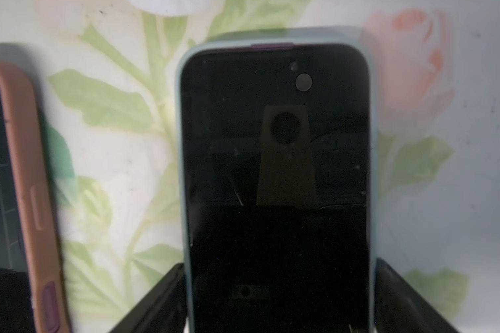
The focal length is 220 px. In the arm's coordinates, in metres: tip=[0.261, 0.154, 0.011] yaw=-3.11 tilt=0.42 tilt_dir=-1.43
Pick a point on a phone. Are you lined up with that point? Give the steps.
Phone: at (304, 215)
Going straight down, the gripper lands at: (274, 269)
Offset right in the picture ~ 0.011 m
Offset up in the picture ~ 0.026 m
Picture right, in the arm's axes = (cos(yaw), sin(yaw)) = (cos(-3.11), sin(-3.11)) = (-1.000, -0.032)
Picture up, in the arm's axes = (-sin(yaw), cos(yaw)) = (0.032, -1.000)
Move = offset right * picture right + offset up * picture up = 0.011 * (-1.000, -0.032) + 0.026 * (0.032, -1.000) = (-0.010, -0.026) m
New position = tip + move = (0.261, 0.154) + (-0.010, -0.026) = (0.251, 0.128) m
Length of the move = sqrt((-0.010)**2 + (-0.026)**2) = 0.028 m
Lined up (within 0.02 m)? 0.028 >= 0.02, so no
